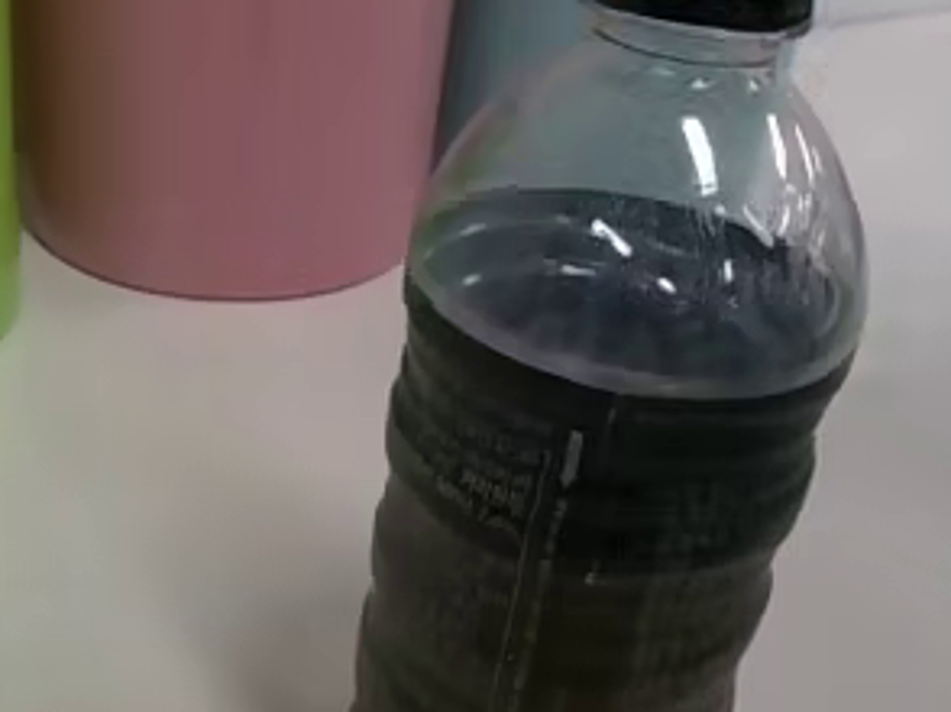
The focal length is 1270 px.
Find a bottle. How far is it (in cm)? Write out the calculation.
Location: (629, 325)
Endpoints: (406, 352), (826, 406)
Apparent size = √((826 − 406)² + (406 − 352)²) = 423 px
True size ≈ 6.1 cm
Depth = focal length × true size ÷ apparent size = 1270 × 6.1 ÷ 423 = 18.3 cm
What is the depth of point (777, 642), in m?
0.308
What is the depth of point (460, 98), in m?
0.493
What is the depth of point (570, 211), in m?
0.171
